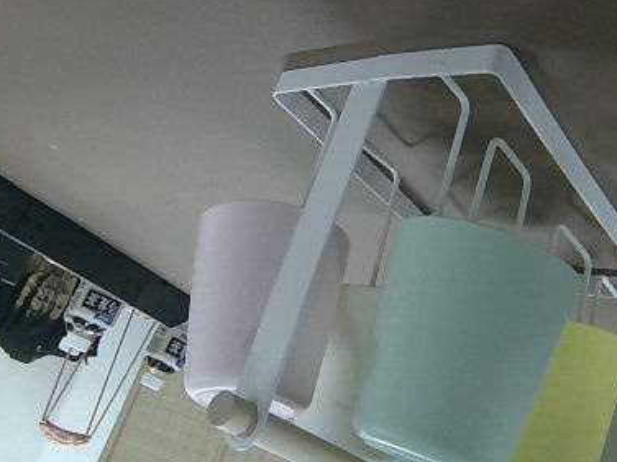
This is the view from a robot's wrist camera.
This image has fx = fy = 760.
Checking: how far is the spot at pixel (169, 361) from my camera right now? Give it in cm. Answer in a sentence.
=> As far as I can tell, the spot at pixel (169, 361) is 113 cm from the camera.
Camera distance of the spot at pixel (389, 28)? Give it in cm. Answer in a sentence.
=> From the viewpoint of this photo, the spot at pixel (389, 28) is 33 cm away.
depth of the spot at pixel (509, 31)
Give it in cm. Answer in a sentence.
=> The spot at pixel (509, 31) has a depth from the camera of 30 cm.
